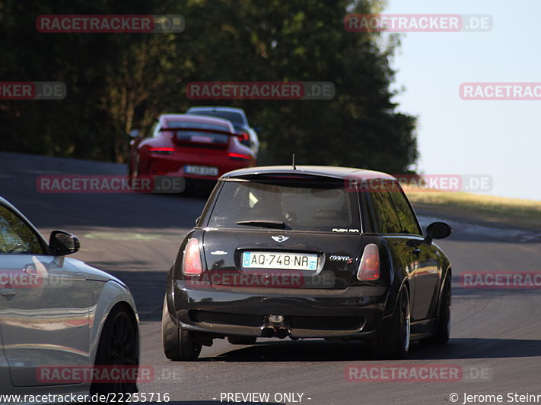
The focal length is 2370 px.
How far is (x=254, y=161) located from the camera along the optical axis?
156ft

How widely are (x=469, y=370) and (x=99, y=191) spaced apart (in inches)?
1366

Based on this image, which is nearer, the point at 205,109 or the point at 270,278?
the point at 270,278

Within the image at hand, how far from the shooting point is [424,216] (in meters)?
54.7

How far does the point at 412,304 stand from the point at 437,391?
4.10 m

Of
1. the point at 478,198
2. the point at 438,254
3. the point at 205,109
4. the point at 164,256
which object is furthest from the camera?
the point at 478,198

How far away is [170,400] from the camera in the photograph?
591 inches

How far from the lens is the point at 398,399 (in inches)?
606

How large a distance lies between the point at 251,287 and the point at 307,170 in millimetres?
1516

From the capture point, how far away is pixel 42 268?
515 inches

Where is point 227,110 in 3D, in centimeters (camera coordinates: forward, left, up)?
(6175, 111, 240)

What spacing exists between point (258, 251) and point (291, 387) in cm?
252

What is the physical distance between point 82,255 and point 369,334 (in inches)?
638

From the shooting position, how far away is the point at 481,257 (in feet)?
133

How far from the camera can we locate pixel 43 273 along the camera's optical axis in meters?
13.1

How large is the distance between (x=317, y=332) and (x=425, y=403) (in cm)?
329

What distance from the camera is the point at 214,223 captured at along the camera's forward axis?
1914 cm

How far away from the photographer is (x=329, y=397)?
15.4m

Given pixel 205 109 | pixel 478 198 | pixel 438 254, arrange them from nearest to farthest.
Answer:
1. pixel 438 254
2. pixel 205 109
3. pixel 478 198

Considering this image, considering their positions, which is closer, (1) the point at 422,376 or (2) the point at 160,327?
(1) the point at 422,376

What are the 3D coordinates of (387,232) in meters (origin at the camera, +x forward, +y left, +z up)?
(19.66, -0.97, -0.25)

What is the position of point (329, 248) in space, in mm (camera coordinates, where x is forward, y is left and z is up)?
(18502, -458, -363)
